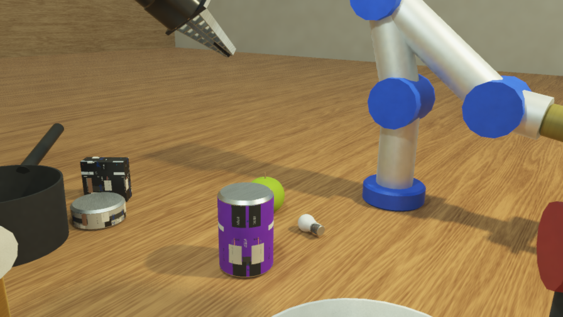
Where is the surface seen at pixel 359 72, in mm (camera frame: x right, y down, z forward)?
(485, -536, 2827)

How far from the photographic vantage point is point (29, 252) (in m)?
0.628

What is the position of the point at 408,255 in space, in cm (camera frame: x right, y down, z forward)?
(18.5, 14.1, 66.2)

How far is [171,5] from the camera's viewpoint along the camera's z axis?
1.952ft

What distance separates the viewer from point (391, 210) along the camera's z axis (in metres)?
0.810

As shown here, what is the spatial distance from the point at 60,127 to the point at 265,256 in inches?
20.61

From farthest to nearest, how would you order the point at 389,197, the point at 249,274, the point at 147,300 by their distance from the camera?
the point at 389,197
the point at 249,274
the point at 147,300

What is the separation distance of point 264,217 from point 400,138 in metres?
0.331

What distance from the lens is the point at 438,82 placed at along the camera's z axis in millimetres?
2414

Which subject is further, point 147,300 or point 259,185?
point 259,185

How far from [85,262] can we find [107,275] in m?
0.053

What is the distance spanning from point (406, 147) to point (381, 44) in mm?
182

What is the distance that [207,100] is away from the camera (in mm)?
1818

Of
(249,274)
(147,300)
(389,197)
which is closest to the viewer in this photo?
(147,300)

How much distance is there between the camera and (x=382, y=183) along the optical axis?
83.0 cm

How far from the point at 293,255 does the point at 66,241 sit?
344 millimetres

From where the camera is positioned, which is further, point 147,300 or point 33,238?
point 33,238

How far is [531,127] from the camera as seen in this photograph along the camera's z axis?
67.8 cm

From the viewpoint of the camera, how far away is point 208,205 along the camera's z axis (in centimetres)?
82.4

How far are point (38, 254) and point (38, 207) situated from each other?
6.9 centimetres

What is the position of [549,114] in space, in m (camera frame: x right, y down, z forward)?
(0.393, -0.064, 0.667)

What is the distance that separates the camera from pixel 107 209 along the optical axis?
723 millimetres
